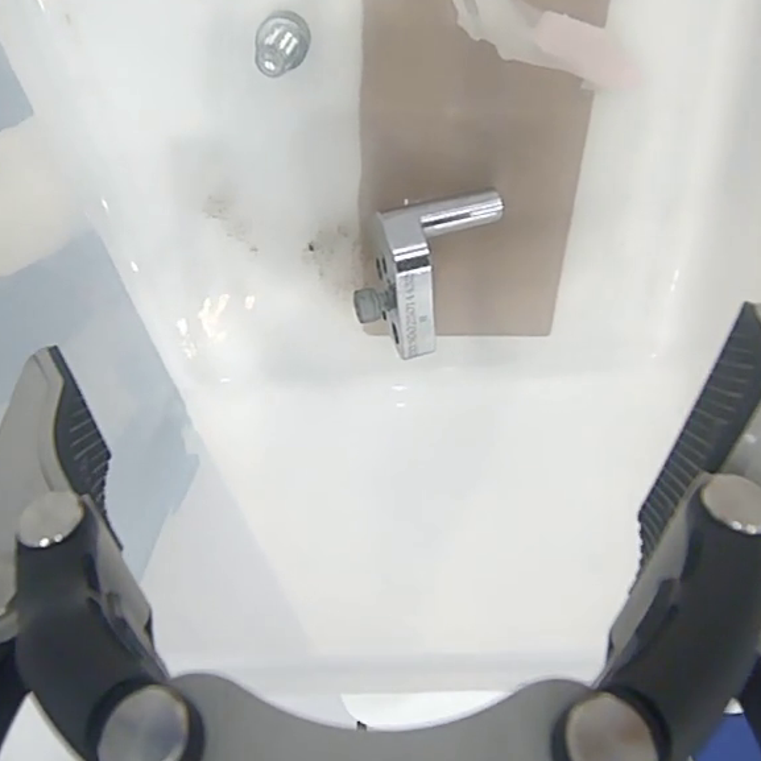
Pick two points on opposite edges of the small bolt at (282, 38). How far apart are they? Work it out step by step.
Actual span: about 1.5 cm
Endpoints: (282, 11), (282, 75)
Span in the image = 75 - 11 = 64 px
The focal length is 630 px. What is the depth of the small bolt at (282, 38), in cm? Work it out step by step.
Distance = focal length * actual span / span in the image = 630 * 1.5 / 64 = 14.8 cm
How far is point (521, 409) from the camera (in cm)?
23.5
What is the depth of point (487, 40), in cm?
15.7
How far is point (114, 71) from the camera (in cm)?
16.1
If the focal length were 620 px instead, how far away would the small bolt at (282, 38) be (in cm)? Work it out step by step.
Distance = focal length * actual span / span in the image = 620 * 1.5 / 64 = 14.5 cm
